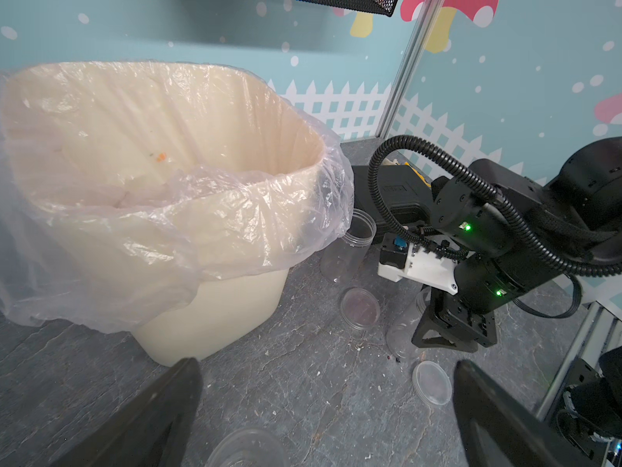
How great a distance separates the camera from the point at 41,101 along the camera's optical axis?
0.720 feet

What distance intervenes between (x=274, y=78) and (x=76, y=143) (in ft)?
1.552

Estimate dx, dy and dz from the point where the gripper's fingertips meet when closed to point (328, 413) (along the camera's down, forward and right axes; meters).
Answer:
(0.166, 0.240, 0.018)

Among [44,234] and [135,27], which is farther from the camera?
[135,27]

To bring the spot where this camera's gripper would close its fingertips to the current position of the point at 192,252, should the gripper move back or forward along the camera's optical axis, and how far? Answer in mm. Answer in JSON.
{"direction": "forward", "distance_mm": 68}

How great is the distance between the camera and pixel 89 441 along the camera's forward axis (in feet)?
0.211

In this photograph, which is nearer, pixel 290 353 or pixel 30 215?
pixel 30 215

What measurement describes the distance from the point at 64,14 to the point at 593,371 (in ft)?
3.288

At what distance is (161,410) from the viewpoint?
80 mm

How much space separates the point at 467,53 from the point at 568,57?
0.713ft

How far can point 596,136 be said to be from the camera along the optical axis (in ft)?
1.642

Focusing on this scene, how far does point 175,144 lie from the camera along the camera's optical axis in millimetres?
325

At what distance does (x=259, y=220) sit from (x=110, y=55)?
0.474 meters

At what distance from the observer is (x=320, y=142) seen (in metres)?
0.236

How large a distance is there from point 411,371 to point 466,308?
165mm

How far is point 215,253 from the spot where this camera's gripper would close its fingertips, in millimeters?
107

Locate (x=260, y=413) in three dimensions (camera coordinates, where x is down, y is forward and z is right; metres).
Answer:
(0.203, 0.323, -0.060)

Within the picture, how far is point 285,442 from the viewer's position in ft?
1.018

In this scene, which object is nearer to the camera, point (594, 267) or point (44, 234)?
point (44, 234)

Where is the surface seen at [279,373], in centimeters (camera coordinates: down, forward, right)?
(17.4, 35.6, -4.1)

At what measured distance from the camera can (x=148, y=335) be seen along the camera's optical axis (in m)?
0.252

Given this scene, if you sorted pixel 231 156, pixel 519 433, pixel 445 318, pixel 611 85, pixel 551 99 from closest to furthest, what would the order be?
pixel 519 433 → pixel 445 318 → pixel 231 156 → pixel 611 85 → pixel 551 99

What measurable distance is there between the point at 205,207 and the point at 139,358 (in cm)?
28.0

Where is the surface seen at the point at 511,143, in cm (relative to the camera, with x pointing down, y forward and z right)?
(-21.4, 62.6, 50.7)

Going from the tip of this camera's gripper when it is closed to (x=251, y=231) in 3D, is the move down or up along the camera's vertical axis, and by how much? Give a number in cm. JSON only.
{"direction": "up", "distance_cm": 4.9}

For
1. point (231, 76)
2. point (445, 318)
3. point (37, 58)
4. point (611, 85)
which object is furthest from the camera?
point (611, 85)

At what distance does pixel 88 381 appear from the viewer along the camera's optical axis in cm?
31.4
